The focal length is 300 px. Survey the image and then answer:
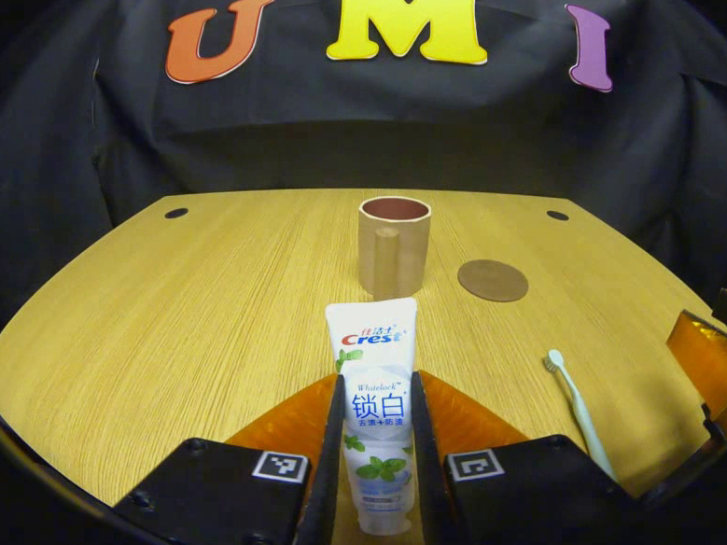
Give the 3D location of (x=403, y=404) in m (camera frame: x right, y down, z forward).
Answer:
(0.018, 0.071, 0.128)

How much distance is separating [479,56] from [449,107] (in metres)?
0.157

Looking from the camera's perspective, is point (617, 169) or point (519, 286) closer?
point (519, 286)

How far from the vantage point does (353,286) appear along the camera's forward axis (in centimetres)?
31.3

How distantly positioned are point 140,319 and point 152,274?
0.310 feet

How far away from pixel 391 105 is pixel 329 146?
6.11 inches

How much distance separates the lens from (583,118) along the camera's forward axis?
0.455 meters

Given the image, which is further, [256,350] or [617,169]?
[617,169]

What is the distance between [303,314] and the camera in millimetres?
273

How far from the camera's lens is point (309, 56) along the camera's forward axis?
0.446 m

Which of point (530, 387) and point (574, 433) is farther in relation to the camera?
point (530, 387)

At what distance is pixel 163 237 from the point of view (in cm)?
40.5

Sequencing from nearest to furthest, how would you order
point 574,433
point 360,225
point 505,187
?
point 574,433 → point 360,225 → point 505,187

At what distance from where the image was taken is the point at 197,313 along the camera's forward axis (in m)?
0.265

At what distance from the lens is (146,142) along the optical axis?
1.685ft

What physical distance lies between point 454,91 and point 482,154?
163 mm

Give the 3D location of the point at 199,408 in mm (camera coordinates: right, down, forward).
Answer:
(-122, 115, 175)

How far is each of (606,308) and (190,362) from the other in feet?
1.439

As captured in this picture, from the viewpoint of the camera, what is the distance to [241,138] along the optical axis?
0.538 metres

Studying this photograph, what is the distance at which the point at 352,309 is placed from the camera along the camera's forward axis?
5.82 inches

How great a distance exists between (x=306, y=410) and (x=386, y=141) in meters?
0.566

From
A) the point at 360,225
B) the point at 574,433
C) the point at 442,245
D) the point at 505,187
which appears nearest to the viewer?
the point at 574,433

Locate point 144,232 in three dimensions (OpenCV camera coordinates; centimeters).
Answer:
(-39.1, -7.2, 42.2)
